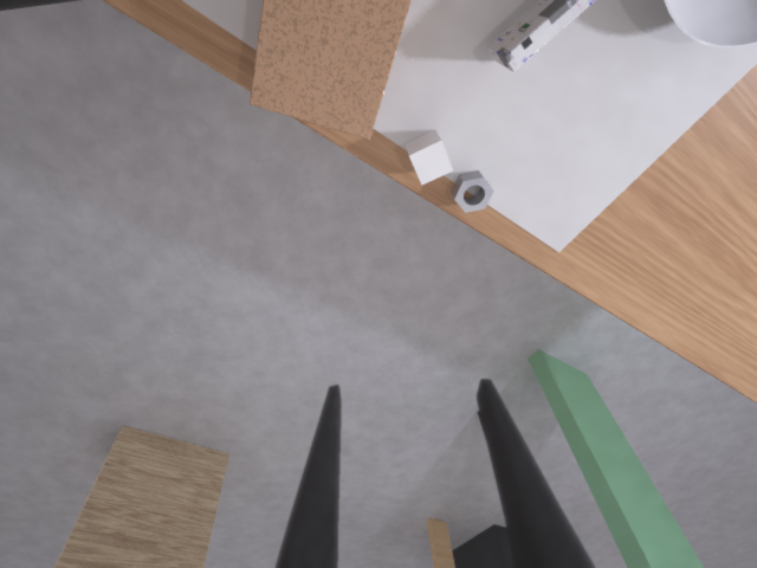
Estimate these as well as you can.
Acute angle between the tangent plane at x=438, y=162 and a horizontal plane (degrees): 0
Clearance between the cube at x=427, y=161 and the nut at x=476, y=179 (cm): 2
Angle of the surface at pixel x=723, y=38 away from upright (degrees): 33
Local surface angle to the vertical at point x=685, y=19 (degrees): 37
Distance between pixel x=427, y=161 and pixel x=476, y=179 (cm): 5
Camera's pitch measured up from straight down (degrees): 37
